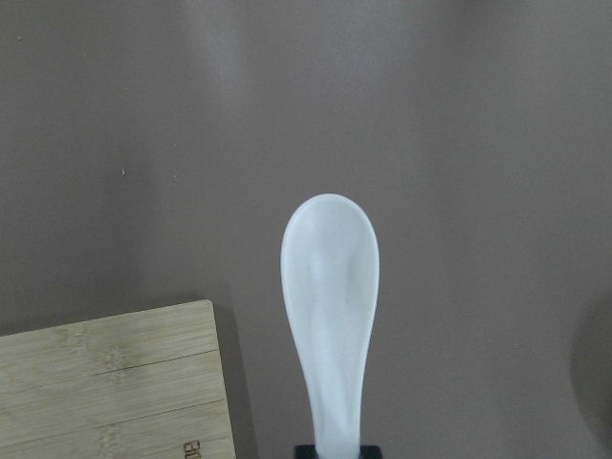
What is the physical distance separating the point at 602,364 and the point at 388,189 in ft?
0.697

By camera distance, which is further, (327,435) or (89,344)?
(89,344)

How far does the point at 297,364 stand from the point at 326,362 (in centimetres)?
14.7

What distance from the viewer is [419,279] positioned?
33.2 cm

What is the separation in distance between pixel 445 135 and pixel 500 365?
0.183m

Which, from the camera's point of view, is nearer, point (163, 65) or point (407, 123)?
point (163, 65)

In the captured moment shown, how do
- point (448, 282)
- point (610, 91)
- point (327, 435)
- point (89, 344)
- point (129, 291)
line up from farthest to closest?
point (610, 91), point (448, 282), point (129, 291), point (89, 344), point (327, 435)

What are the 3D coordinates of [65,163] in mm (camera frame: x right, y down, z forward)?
(-168, -48, 310)

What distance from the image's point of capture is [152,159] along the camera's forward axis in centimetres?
32.0

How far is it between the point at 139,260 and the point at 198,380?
9.0 centimetres

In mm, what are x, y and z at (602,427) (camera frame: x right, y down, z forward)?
(221, 146, 329)

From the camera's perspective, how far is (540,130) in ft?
1.238

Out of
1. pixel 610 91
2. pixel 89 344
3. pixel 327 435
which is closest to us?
pixel 327 435

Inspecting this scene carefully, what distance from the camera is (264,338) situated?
305 millimetres

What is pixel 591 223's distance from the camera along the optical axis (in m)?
0.366

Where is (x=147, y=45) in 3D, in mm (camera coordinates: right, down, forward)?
(-121, -142, 338)

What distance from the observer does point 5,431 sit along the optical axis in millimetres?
258

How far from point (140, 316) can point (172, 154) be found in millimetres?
118

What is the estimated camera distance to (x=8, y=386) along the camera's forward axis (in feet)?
0.862

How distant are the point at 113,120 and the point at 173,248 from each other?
10.5 cm

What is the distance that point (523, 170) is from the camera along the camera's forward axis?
0.366 metres

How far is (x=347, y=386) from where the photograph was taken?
16.0 cm

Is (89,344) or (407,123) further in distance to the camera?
(407,123)
